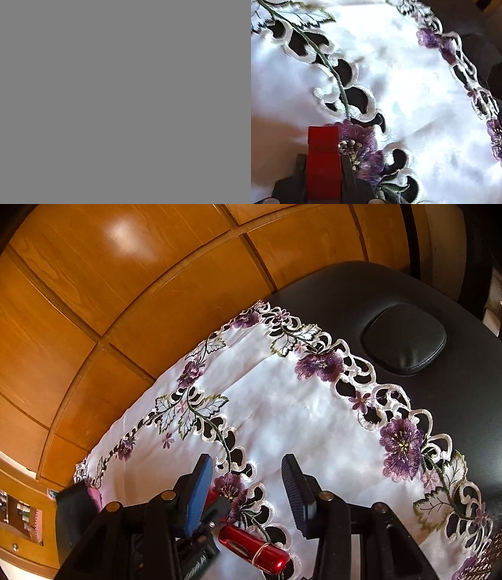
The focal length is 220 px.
Q: Is the red block seen at 322,168 nearer the camera than the surface at 333,15 is? Return a boolean.
A: True
Q: how much further back is the surface at 411,27 compared to the surface at 310,16
Round it. Answer in a sentence.
A: The surface at 411,27 sits 7 centimeters further back.
Q: Can you tell how far the surface at 360,78 is from the camera? Round it. Answer in a sentence.
A: The camera is 18 centimeters from the surface at 360,78.
Q: What's the distance to the surface at 310,48 from the camera position? Round it. Answer in a sentence.
A: That's 17 centimeters.
Q: How far into the scene is the surface at 306,62, counting from the camera? Round it. Answer in a sentence.
A: The camera is 16 centimeters from the surface at 306,62.
Q: What's the distance from my viewpoint to the surface at 477,199? Round it. Answer in a sentence.
A: That's 17 centimeters.
